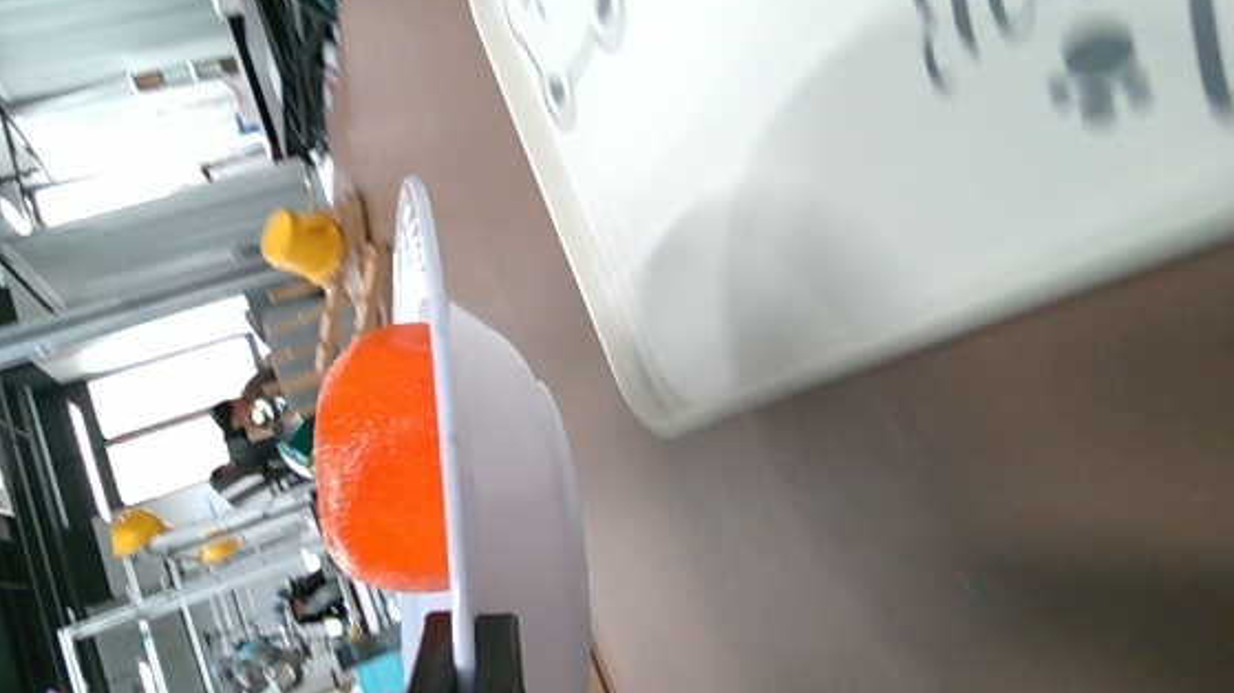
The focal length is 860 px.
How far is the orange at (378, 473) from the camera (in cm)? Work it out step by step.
Real span ≈ 6.1 cm
Edge pixels: (367, 334), (387, 587)
Span in the image = √((387 - 367)² + (587 - 334)²) = 254 px
Depth = focal length · real span / span in the image = 860 · 6.1 / 254 = 20.7 cm
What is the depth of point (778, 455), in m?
0.33
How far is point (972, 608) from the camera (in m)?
0.26
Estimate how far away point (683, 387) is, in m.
0.38
